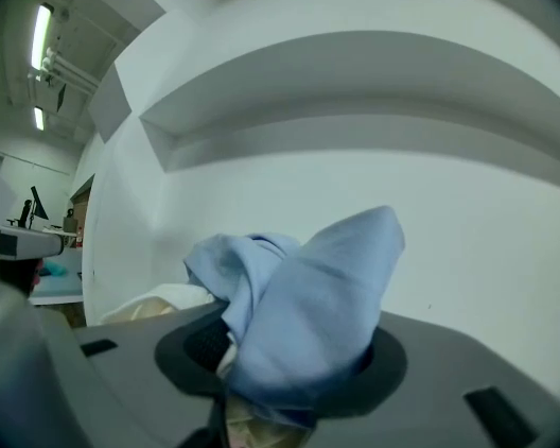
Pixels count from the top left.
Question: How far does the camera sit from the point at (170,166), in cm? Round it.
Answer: Approx. 48 cm

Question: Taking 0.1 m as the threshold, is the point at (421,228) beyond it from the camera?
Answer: Yep

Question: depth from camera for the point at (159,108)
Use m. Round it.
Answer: Approx. 0.34 m

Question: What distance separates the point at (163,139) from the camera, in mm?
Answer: Approx. 465 mm

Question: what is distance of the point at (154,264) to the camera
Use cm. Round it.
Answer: Approx. 45 cm

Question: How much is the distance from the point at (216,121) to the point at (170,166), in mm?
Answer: Approx. 233 mm

